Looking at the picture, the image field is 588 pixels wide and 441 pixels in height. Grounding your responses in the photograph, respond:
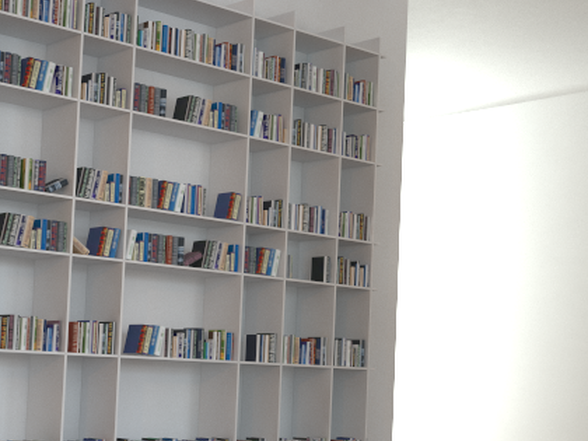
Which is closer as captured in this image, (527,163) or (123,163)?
(123,163)

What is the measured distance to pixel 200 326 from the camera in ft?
15.6

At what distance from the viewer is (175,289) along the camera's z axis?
4.68 metres

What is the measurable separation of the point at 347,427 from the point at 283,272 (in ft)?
2.50

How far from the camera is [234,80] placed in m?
4.77

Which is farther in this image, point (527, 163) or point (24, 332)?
point (527, 163)

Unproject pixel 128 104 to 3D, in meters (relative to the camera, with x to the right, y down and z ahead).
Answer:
(-0.57, -0.40, 4.36)

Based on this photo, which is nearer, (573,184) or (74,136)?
(74,136)

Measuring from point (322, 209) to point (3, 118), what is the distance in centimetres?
130

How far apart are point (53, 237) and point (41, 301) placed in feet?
0.85

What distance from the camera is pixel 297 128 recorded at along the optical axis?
16.0 ft

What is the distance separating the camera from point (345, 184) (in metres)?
5.23

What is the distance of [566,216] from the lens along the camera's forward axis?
7146mm

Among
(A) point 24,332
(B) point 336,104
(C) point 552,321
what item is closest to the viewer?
(A) point 24,332

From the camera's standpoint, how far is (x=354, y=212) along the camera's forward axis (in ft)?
16.9

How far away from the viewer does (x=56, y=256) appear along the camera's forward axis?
4.20 m

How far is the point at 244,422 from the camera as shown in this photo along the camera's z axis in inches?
190

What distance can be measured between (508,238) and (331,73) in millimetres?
2784

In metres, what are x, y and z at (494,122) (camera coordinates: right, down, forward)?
(1.24, -0.60, 7.65)

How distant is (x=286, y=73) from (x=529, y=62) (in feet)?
7.53

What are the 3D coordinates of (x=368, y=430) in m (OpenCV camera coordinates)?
(0.32, 0.91, 5.29)

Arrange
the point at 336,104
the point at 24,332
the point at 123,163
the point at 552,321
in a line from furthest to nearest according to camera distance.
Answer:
1. the point at 552,321
2. the point at 336,104
3. the point at 123,163
4. the point at 24,332

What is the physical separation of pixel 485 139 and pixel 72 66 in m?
3.94
